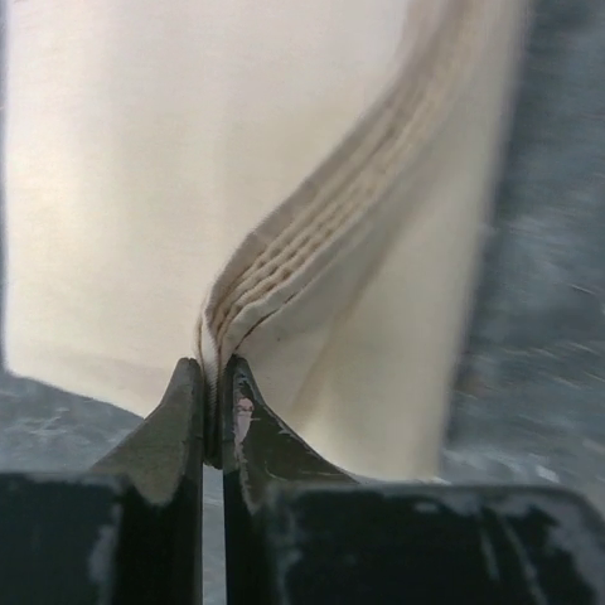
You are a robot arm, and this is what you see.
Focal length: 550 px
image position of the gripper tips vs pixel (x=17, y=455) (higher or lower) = higher
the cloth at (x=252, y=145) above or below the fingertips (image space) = above
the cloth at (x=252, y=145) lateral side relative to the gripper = right
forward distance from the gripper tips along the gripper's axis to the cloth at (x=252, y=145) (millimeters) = 98
